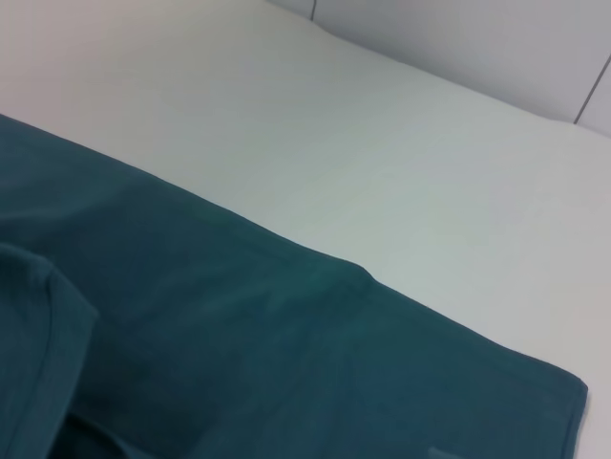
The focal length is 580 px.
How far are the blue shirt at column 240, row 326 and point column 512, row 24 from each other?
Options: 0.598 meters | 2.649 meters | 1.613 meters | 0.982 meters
0.598 meters
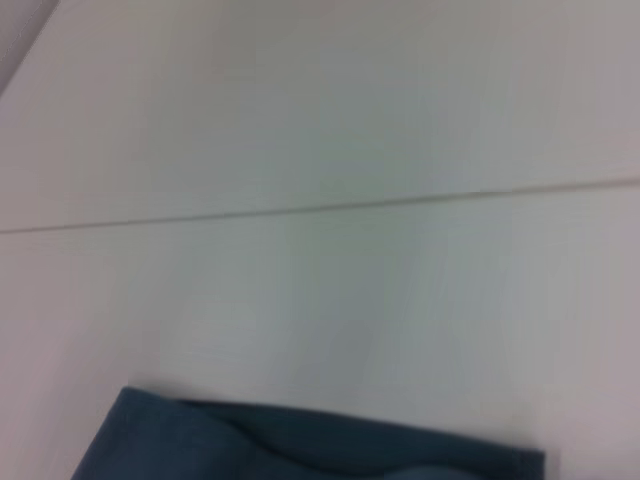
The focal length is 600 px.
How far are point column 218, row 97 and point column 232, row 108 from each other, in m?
0.028 meters
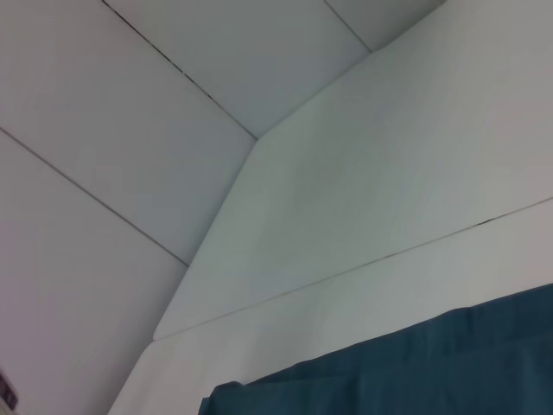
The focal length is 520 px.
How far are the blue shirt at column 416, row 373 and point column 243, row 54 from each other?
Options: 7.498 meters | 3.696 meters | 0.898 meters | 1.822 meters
0.898 meters
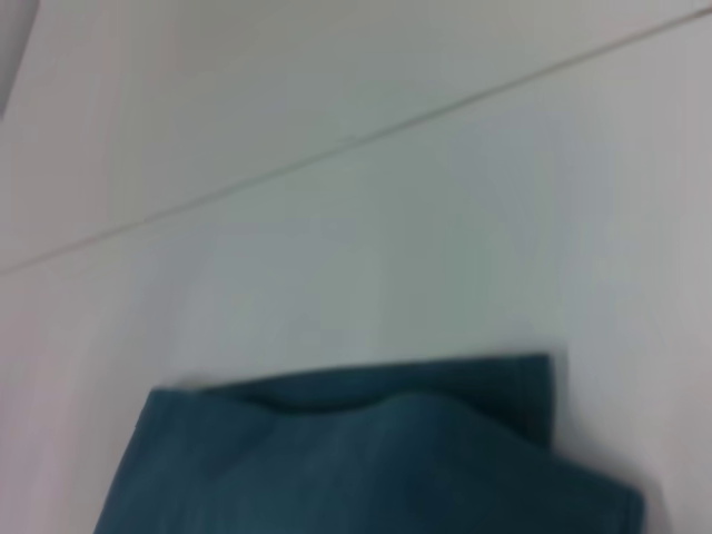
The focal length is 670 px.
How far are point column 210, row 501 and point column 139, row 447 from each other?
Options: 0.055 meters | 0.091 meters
0.091 meters
